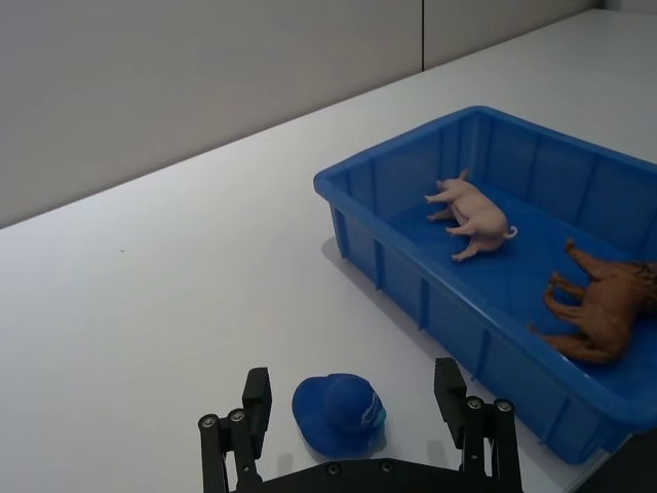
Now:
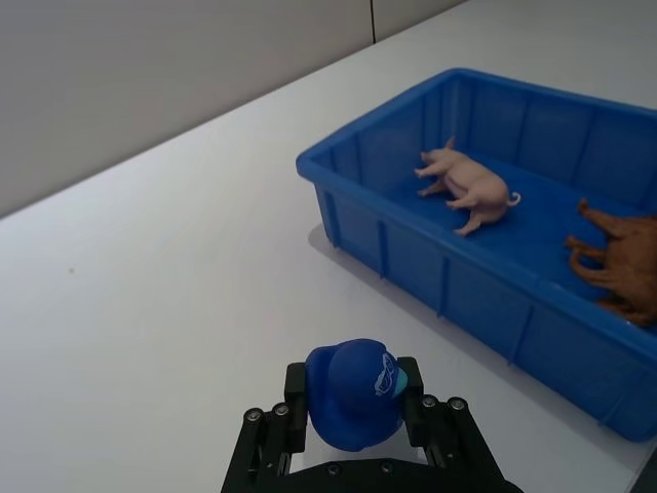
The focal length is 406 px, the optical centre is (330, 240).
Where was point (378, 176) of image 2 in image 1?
[391, 198]
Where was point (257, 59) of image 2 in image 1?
[307, 79]
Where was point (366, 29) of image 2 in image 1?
[416, 57]
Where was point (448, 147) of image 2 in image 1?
[461, 178]
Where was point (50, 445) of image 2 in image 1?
[88, 386]
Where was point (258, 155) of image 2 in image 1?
[294, 167]
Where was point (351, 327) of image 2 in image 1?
[343, 328]
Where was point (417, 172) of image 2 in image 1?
[426, 198]
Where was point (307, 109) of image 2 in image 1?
[346, 129]
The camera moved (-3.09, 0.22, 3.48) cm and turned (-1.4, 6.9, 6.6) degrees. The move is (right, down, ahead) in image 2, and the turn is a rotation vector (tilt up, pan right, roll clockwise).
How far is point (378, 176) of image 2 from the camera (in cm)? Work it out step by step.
Same point in image 1: (391, 198)
Lens distortion: small
With the camera's turn undone = (391, 198) rotated by (1.4, -6.9, -6.6) degrees = (336, 185)
Disparity in x = 336 − 378 = -42 px
Pixels from centre = 336 − 330 = 6 px
Depth = (focal length × move right − pixels from centre × move ahead) ÷ disparity = (406 × (-3.09) − 6 × 3.48) ÷ (-42) = (-1254.54 − 20.88) ÷ (-42) = -1275.42 ÷ (-42) = 30.4 cm
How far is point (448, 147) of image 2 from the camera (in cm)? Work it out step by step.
Same point in image 1: (461, 178)
Lens distortion: small
With the camera's turn undone = (461, 178) rotated by (1.4, -6.9, -6.6) degrees = (401, 158)
Disparity in x = 401 − 448 = -47 px
Pixels from centre = 401 − 330 = 71 px
Depth = (focal length × move right − pixels from centre × move ahead) ÷ disparity = (406 × (-3.09) − 71 × 3.48) ÷ (-47) = (-1254.54 − 247.08) ÷ (-47) = -1501.62 ÷ (-47) = 31.9 cm
